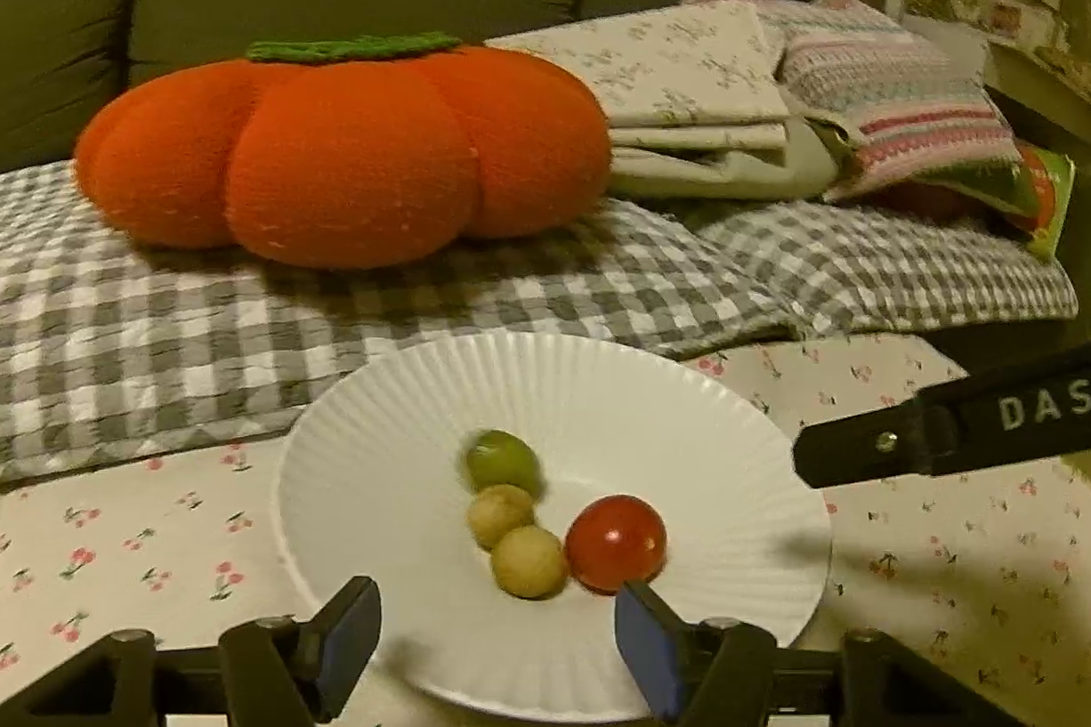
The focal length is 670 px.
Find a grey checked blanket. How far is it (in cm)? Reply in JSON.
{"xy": [61, 337], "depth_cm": 27.9}
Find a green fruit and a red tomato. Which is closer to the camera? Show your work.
Green fruit: pixel (502, 459), depth ≈ 26.7 cm
Red tomato: pixel (615, 544), depth ≈ 23.0 cm
Compare the depths: 23.0 < 26.7
Answer: red tomato
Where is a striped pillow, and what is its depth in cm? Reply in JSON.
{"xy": [889, 97], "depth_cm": 52.2}
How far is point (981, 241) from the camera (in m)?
0.583
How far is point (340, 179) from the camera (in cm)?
28.3
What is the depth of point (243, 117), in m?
0.290
